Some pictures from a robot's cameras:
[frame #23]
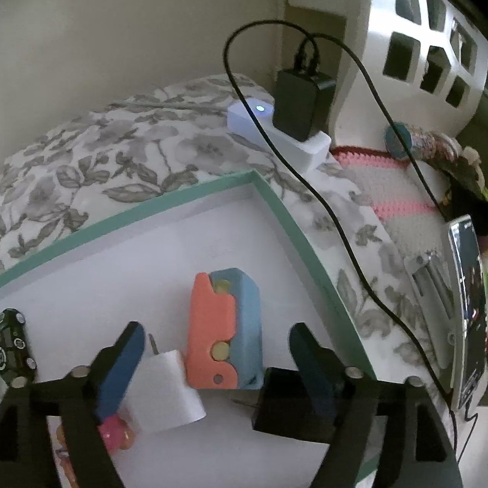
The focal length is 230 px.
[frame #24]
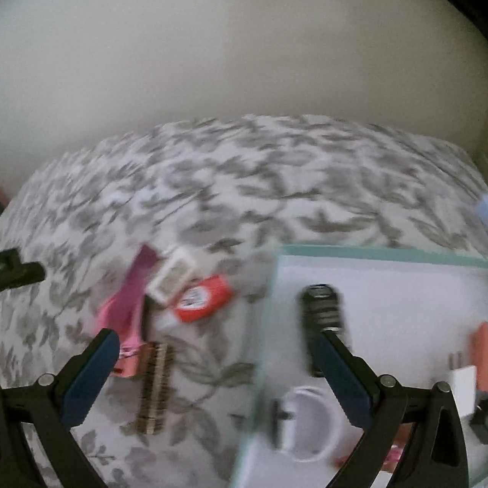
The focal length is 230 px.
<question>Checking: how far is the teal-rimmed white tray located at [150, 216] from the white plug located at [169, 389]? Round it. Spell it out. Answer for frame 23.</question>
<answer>twelve centimetres</answer>
